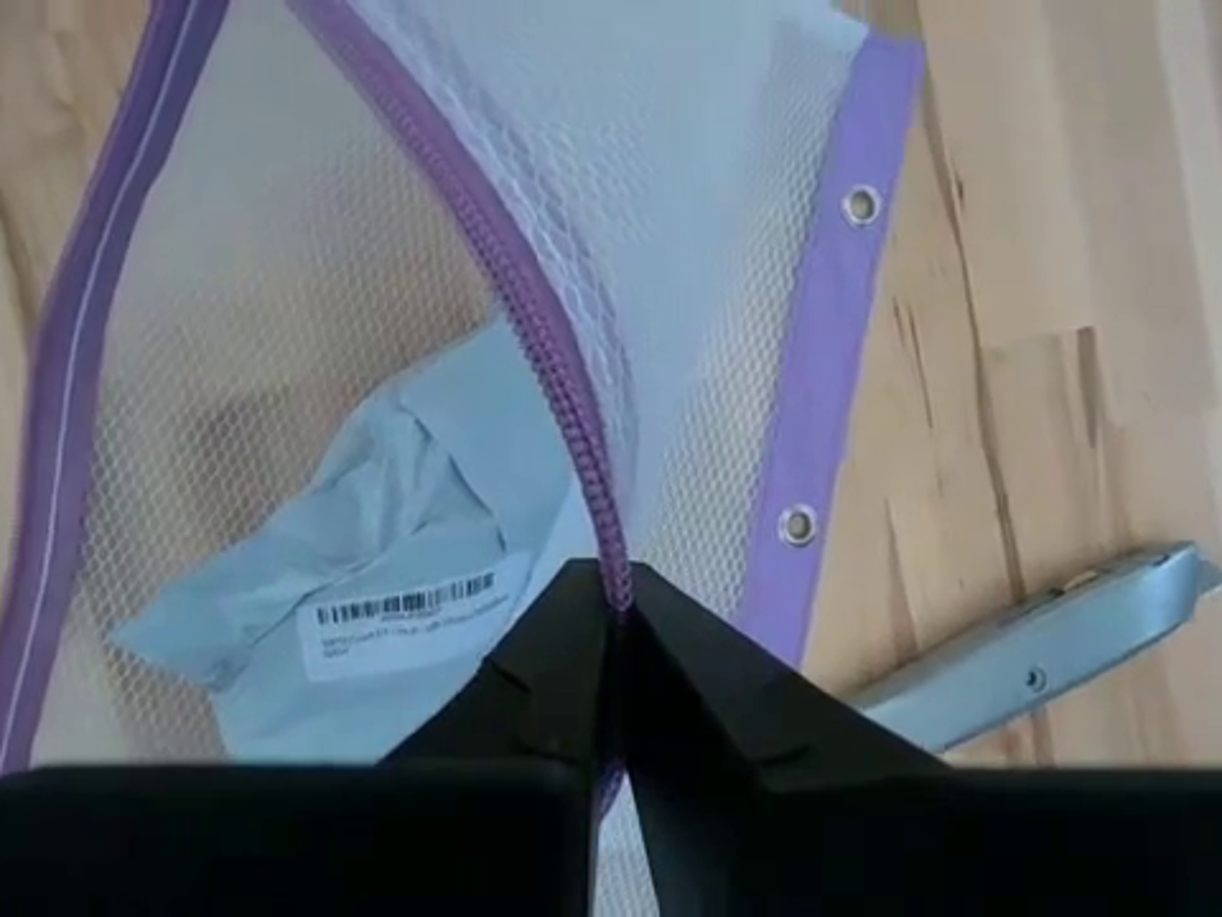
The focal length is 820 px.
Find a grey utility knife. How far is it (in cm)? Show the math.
Pixel: (1060, 638)
Edge pixels: (1022, 605), (1065, 691)
Span in pixels = √((1065 − 1022)² + (691 − 605)²) = 96 px
True span ≈ 3.1 cm
Depth = focal length × true span ÷ span in pixels = 820 × 3.1 ÷ 96 = 26.5 cm
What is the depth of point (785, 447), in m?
0.266
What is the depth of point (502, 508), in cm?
22.2
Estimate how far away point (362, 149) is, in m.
0.240
